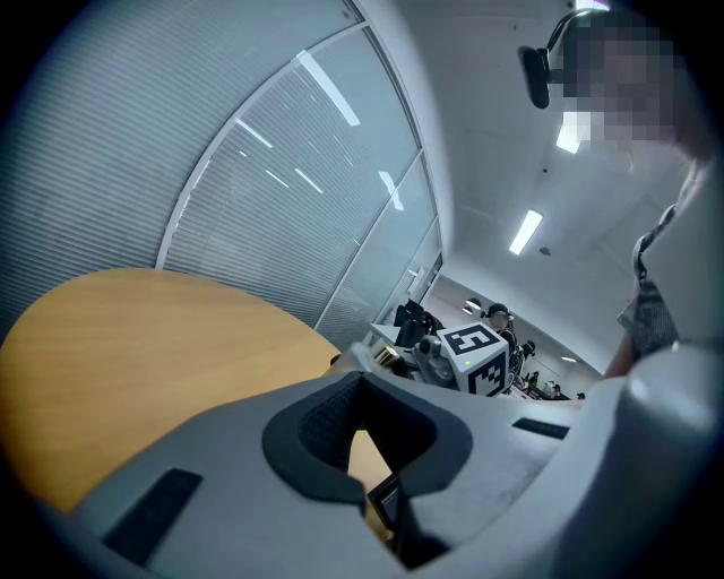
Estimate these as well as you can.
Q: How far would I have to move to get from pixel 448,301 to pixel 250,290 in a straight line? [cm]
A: About 520.1 centimetres, straight-line.
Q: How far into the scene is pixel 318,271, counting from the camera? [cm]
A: That's 115.3 centimetres.
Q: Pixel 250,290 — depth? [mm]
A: Looks like 837 millimetres.
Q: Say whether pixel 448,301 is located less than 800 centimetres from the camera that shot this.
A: Yep
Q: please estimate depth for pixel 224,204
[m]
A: It's roughly 0.554 metres from the lens.
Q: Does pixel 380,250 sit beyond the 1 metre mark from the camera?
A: Yep
